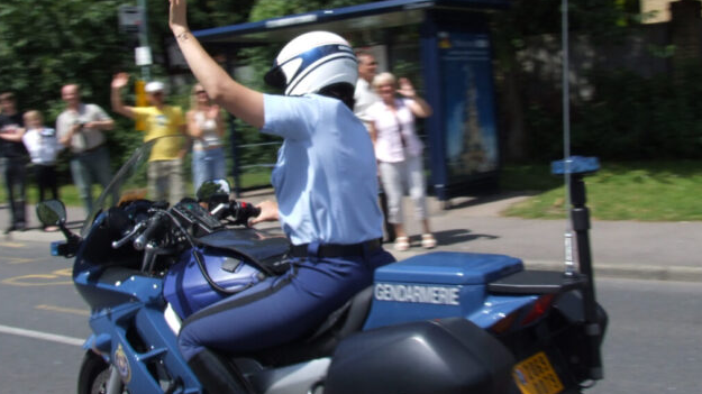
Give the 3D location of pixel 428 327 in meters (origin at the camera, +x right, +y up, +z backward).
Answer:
(0.23, -0.39, -3.02)

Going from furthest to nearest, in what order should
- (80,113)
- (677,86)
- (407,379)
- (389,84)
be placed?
(677,86) > (80,113) > (389,84) > (407,379)

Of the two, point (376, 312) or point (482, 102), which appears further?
point (482, 102)

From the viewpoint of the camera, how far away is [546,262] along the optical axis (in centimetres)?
934

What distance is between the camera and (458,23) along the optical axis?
521 inches

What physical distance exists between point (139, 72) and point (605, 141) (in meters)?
9.44

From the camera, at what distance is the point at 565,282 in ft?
10.4

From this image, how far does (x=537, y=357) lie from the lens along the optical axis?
3258 mm

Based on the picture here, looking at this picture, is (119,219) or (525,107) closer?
(119,219)

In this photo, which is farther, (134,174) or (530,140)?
(530,140)

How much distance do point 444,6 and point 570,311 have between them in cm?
961

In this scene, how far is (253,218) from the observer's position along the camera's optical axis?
437 cm

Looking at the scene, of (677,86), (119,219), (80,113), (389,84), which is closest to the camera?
(119,219)

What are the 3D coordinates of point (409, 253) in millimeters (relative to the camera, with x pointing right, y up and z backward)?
(599, -577, -10480)

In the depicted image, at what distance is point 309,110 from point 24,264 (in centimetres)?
860

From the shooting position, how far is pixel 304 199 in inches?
134

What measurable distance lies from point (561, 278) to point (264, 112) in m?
1.06

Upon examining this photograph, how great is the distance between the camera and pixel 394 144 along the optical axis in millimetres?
10400

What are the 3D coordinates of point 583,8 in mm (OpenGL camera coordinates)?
(3311, 2686, -14733)

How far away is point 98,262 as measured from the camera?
433cm

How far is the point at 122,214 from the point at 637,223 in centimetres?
787

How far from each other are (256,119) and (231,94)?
0.11 m

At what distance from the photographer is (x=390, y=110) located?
10.4m
